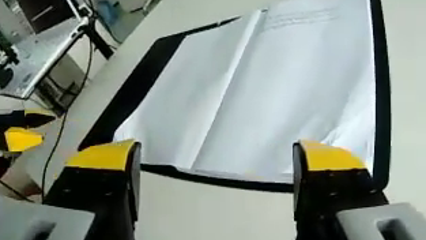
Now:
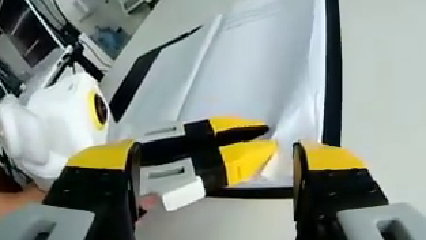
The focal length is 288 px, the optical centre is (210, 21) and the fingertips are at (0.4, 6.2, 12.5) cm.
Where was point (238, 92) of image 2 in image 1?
[289, 93]
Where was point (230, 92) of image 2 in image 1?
[280, 92]
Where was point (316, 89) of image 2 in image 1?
[367, 103]
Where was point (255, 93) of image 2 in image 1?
[307, 97]
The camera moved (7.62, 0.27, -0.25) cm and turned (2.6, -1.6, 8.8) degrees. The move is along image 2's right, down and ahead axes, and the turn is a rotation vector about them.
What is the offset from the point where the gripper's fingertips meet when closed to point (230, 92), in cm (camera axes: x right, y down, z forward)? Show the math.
In image 1: (280, 92)
Lens distortion: small
With the camera's turn undone = (280, 92) rotated by (-2.6, 1.6, -8.8) degrees = (301, 94)
Disparity in x = 301 − 230 = 71 px
Pixels from centre = 301 − 210 = 91 px
Depth = (focal length × move right − pixels from centre × move ahead) ÷ disparity = (288 × 7.62 − 91 × (-0.25)) ÷ 71 = (2194.56 − (-22.75)) ÷ 71 = 2217.31 ÷ 71 = 31.2 cm
Right of the camera = (x − centre x) × depth ÷ focal length = (230 − 210) × 31.2 ÷ 288 = 2.2 cm
Down from the camera = (y − centre y) × depth ÷ focal length = (92 − 21) × 31.2 ÷ 288 = 7.7 cm
Offset = (right, down, depth) − fingertips = (2.2, 7.7, 31.2) − (0.4, 6.2, 12.5) = (1.8, 1.5, 18.7) cm
Between the fingers? no
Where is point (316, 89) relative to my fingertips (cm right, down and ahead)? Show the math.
In image 1: (367, 103)
Lens distortion: too large to triangulate
Estimated depth ≈ 22.5 cm
Right of the camera ≈ 8.9 cm
Down from the camera ≈ 5.7 cm
Offset = (right, down, depth) − fingertips = (8.9, 5.7, 22.5) − (0.4, 6.2, 12.5) = (8.5, -0.5, 10.0) cm
Between the fingers? no
